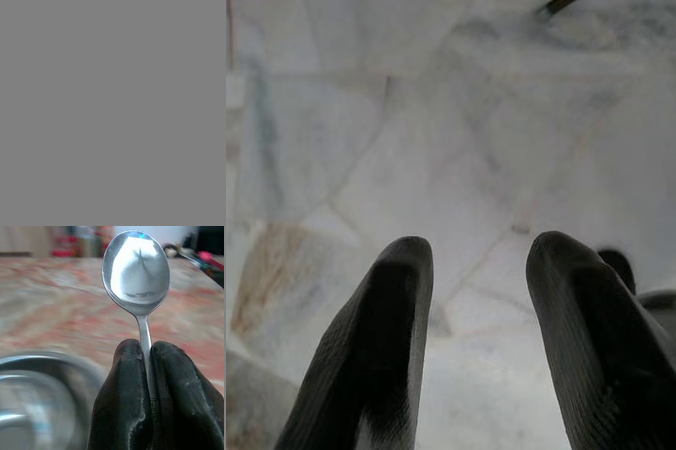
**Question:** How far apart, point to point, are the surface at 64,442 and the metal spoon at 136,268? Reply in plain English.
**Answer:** They're about 4.8 inches apart.

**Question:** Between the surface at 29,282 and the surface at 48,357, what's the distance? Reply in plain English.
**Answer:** Best guess: 16.5 inches.

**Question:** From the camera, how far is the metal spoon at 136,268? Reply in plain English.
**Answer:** 5.0 inches or so.

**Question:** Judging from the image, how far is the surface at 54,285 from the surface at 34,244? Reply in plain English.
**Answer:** Close to 19.4 inches.

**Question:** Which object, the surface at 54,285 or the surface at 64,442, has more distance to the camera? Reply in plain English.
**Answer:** The surface at 54,285 is more distant.

